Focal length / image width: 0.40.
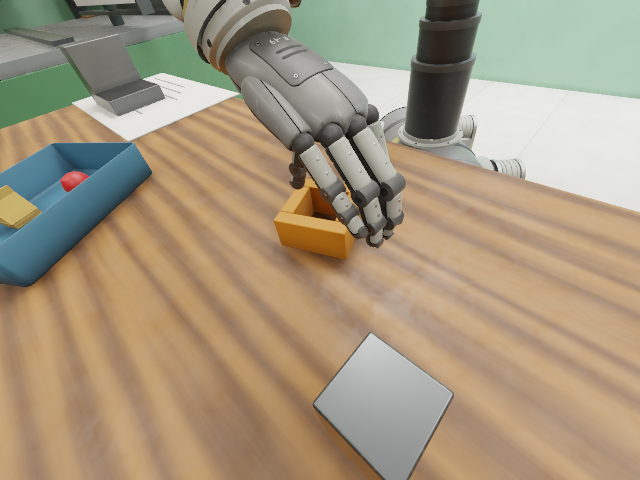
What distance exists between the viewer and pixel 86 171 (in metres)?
0.628

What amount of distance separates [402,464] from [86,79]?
4.044 ft

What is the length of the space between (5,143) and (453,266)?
1.251m

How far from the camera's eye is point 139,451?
0.245 m

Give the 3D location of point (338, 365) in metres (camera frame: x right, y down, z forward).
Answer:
(0.019, 0.126, 0.276)

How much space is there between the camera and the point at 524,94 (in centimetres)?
231.9

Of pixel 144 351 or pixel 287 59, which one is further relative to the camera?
pixel 144 351

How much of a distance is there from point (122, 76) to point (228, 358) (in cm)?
108.8

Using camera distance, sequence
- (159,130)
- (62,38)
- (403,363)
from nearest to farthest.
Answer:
(403,363) < (159,130) < (62,38)

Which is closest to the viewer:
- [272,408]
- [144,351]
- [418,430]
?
[418,430]

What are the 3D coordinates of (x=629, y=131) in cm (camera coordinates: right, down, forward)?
(199.9, -70.1, 177.4)

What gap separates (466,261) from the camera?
34.4 centimetres

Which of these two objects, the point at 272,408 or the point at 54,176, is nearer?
the point at 272,408

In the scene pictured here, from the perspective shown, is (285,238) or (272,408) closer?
(272,408)

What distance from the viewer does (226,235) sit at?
429mm

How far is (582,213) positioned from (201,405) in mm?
524

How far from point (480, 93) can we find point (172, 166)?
277.2cm

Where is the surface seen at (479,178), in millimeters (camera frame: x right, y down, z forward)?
(263, -101, 453)

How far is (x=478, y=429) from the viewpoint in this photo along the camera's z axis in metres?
0.228

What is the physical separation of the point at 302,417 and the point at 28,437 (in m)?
0.265

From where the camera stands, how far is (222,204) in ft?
1.594

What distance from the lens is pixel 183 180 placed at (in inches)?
21.95

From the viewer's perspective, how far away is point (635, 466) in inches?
7.99
